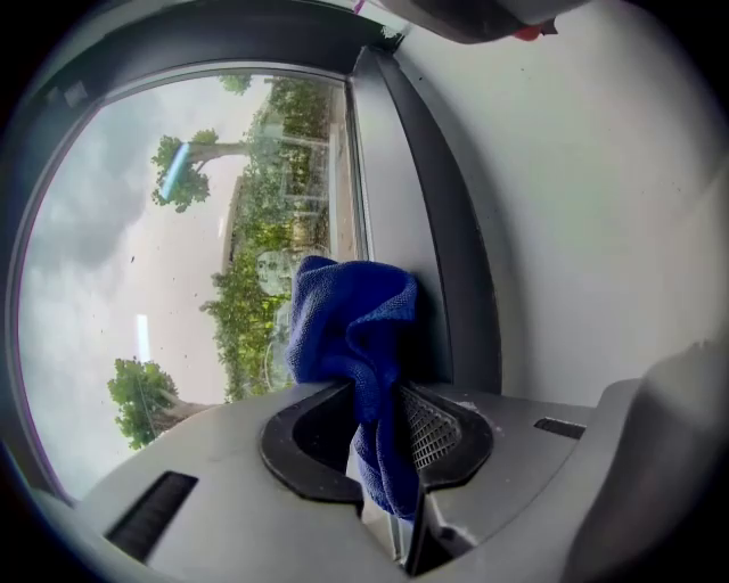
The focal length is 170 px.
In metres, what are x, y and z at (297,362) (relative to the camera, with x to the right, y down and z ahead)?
(-0.040, 0.041, 0.090)

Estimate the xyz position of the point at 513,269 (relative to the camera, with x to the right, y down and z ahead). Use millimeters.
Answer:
(114, -17, 113)

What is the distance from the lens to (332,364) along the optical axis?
0.09 metres

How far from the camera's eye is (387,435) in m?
0.09

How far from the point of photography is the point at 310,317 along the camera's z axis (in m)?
0.10

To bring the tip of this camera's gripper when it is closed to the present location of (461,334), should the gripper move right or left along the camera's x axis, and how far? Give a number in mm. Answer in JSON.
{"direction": "right", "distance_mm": 52}

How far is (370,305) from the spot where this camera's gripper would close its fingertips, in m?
0.04

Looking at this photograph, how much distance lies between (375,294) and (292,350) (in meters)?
0.06

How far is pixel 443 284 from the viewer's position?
4.11 inches

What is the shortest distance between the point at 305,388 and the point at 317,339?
0.089ft

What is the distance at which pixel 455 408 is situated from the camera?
0.06 meters

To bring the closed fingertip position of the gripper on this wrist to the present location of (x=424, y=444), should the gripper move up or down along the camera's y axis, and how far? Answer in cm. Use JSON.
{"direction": "down", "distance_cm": 3.1}

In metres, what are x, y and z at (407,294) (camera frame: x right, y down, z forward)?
(0.023, 0.002, 0.104)

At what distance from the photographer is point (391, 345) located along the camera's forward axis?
0.10 meters

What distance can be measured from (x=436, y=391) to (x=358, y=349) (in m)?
0.05

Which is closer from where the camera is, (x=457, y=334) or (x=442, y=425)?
(x=442, y=425)

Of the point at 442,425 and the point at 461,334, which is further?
the point at 461,334

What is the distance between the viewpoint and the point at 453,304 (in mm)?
104

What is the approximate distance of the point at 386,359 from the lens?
0.322ft

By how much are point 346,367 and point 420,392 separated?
0.140ft

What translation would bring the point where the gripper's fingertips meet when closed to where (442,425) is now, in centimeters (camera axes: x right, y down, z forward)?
(2.5, 0.8, -4.7)

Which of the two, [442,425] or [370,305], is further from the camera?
[370,305]

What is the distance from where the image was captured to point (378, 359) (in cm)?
9.7

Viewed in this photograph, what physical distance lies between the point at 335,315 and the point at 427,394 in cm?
6.5
